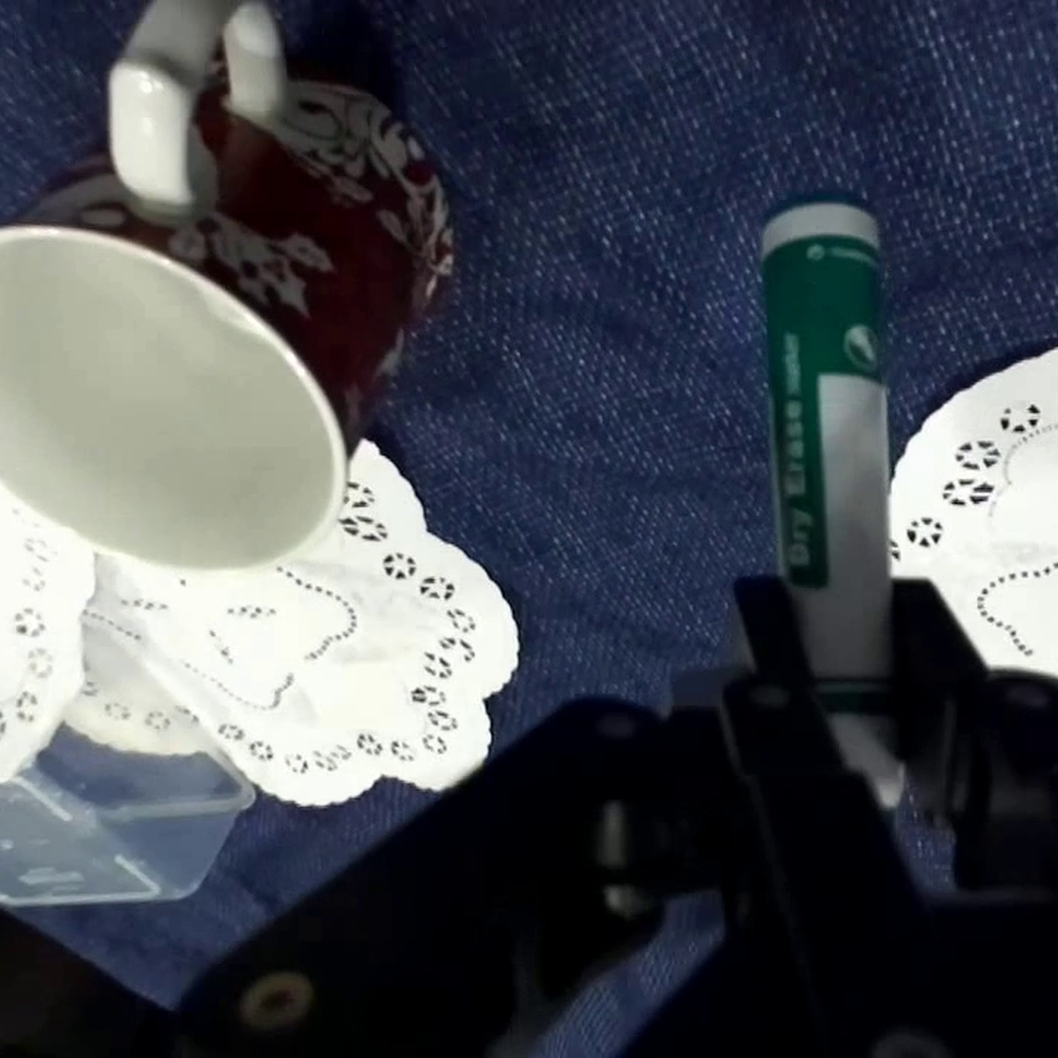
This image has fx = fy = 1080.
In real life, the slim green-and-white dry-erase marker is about 7.9 centimeters long.
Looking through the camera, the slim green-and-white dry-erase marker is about 16.7 centimeters away.
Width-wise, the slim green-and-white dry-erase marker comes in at 1.7 centimeters.
